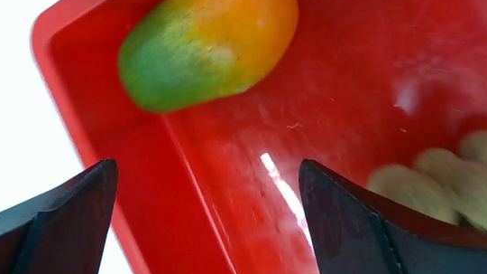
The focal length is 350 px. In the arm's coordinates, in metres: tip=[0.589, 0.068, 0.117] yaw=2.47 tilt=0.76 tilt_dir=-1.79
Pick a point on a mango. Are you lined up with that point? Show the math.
Mango: at (212, 41)
Going straight down, the gripper lands at: (262, 125)
Offset right in the image ≈ -0.010 m
Offset up in the image ≈ 0.052 m
Image right, in the arm's axes = (cos(yaw), sin(yaw)) = (cos(2.47), sin(2.47)) = (-0.783, 0.622)
Image up, in the arm's axes = (-sin(yaw), cos(yaw)) = (-0.622, -0.783)
Move = offset right × image right + offset up × image up = -0.010 × (-0.783, 0.622) + 0.052 × (-0.622, -0.783) = (-0.025, -0.047) m
Goal = tip + move = (0.589, 0.068) + (-0.025, -0.047) = (0.564, 0.021) m
Length of the move = √((-0.025)² + (-0.047)²) = 0.053 m
Lined up (within 0.02 m)? 0.053 ≥ 0.02, so no
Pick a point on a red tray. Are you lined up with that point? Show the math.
Red tray: at (382, 78)
Going straight down, the gripper lands at: (262, 125)
Offset right in the image ≈ 0.069 m
Offset up in the image ≈ 0.033 m
Image right, in the arm's axes = (cos(yaw), sin(yaw)) = (cos(2.47), sin(2.47)) = (-0.783, 0.622)
Image up, in the arm's axes = (-sin(yaw), cos(yaw)) = (-0.622, -0.783)
Move = offset right × image right + offset up × image up = 0.069 × (-0.783, 0.622) + 0.033 × (-0.622, -0.783) = (-0.075, 0.017) m
Goal = tip + move = (0.589, 0.068) + (-0.075, 0.017) = (0.514, 0.085) m
Length of the move = √((-0.075)² + 0.017²) = 0.077 m
Lined up (within 0.02 m)? 0.077 ≥ 0.02, so no
